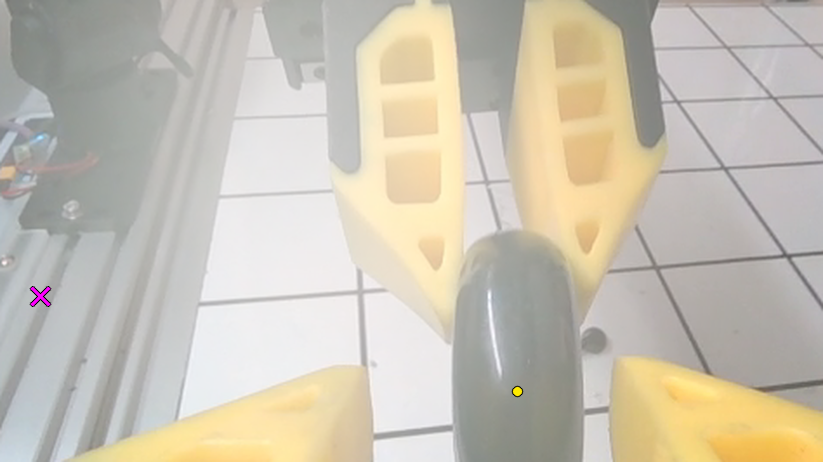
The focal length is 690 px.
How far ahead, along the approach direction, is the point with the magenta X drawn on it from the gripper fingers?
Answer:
260 millimetres
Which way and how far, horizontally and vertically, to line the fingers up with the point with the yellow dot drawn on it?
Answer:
Right: 4 millimetres / up: 1 millimetre
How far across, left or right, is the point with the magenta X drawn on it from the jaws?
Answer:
Left: 266 millimetres
